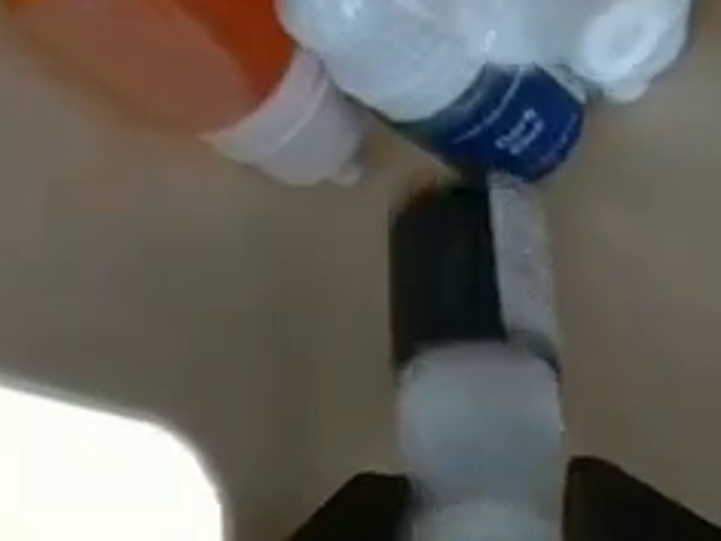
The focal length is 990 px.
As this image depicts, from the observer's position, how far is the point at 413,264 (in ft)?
0.347

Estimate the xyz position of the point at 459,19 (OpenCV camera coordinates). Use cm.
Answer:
(0.8, -2.0, 8.1)

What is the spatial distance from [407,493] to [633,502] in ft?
0.070

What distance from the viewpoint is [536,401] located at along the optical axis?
9.7cm

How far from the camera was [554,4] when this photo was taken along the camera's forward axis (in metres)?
0.079

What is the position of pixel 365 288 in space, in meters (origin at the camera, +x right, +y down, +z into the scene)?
(0.001, 0.002, 0.118)

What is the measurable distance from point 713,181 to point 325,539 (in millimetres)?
57

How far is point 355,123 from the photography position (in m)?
0.110

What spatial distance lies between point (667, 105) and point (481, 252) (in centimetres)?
2.7

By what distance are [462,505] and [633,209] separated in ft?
0.128

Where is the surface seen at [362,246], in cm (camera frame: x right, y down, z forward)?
(0.0, -0.3, 11.9)

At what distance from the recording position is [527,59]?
8.3cm

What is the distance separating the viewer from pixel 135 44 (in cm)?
9.6

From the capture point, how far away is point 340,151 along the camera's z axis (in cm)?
11.0

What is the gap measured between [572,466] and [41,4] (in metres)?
0.070

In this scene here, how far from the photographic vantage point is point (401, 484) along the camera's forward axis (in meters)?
0.096

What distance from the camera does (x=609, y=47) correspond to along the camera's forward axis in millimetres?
96
